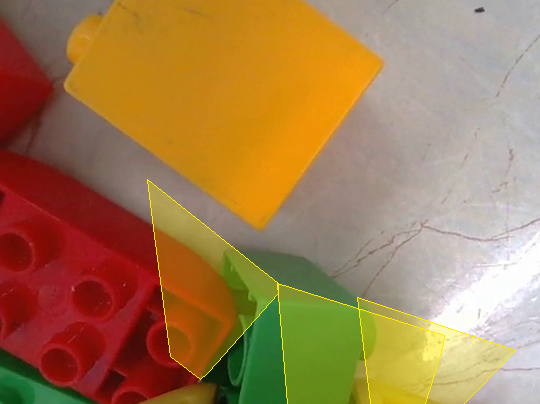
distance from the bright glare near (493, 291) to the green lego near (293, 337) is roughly 54 millimetres
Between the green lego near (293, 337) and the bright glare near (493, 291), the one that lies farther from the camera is the bright glare.
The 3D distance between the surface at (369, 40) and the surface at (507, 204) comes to 46 millimetres.
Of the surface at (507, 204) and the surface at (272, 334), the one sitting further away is the surface at (507, 204).
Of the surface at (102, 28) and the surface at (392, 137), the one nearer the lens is the surface at (102, 28).
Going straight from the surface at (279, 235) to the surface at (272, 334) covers 35 millimetres.
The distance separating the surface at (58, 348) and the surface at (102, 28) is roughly 55 millimetres.
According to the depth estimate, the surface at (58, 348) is 82 millimetres from the camera.
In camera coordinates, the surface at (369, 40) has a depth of 98 millimetres.
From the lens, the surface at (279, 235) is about 103 millimetres away.
